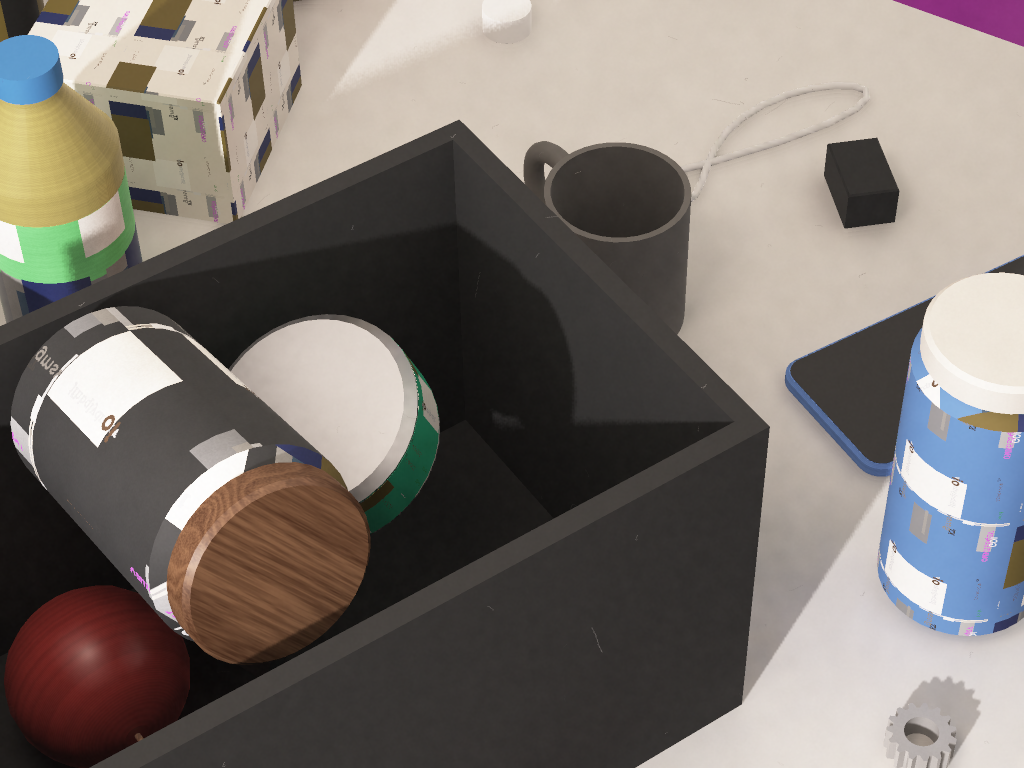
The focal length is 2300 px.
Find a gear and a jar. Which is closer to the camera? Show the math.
Gear: pixel (923, 726), depth: about 91.8 cm
Jar: pixel (190, 485), depth: about 75.0 cm
Depths: 75.0 < 91.8
Closer to the camera: jar
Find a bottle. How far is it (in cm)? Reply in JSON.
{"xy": [56, 184], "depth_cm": 97.5}
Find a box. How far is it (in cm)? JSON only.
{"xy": [183, 91], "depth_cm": 107.6}
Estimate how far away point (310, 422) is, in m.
0.862
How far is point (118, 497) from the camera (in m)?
0.771
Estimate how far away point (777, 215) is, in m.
1.128
